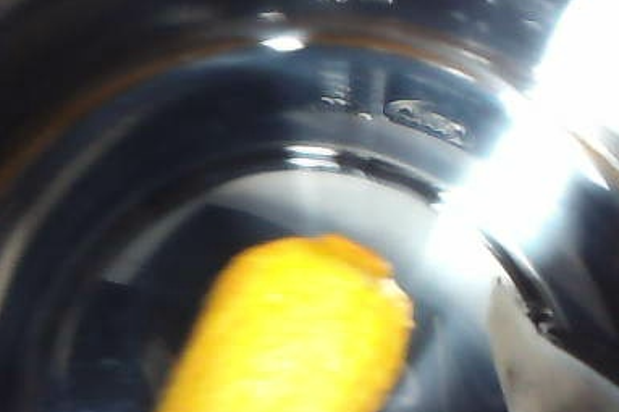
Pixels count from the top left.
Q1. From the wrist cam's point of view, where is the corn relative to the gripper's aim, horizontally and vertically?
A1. Right 0.4 centimeters / down 1.7 centimeters.

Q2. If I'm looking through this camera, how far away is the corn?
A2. About 13.6 centimeters.

